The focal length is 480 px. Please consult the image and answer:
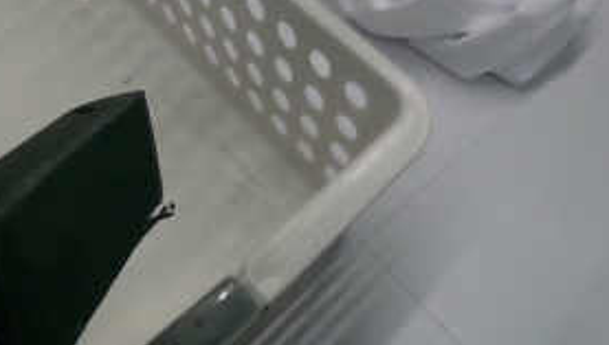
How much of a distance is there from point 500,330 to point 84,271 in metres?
0.153

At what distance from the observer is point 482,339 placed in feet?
0.567

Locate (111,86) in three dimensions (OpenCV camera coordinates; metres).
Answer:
(-0.084, -0.038, 0.220)

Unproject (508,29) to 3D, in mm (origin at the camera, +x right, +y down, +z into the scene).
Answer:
(93, -65, 204)

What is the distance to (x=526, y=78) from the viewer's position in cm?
22.4

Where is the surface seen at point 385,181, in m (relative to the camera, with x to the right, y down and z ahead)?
(0.019, 0.002, 0.109)

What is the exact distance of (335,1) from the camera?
0.256m

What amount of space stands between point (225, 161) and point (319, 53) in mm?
80

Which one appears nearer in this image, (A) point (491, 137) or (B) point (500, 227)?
(B) point (500, 227)

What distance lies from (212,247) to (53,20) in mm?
139

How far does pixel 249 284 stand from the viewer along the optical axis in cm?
9.6

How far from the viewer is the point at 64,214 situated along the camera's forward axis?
68 mm

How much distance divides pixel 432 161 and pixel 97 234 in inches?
6.31

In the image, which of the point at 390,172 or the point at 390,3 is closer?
the point at 390,172

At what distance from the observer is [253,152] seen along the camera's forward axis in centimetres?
20.6

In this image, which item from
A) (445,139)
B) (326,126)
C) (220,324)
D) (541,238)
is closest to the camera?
(220,324)

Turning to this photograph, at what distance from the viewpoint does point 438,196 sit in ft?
0.658

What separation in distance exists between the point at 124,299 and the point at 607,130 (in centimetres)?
22.7

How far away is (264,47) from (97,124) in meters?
0.095

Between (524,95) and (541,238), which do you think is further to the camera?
(524,95)

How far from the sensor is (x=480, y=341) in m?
0.173

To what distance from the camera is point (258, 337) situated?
173 mm

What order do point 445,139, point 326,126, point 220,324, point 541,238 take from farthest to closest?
point 445,139 → point 541,238 → point 326,126 → point 220,324
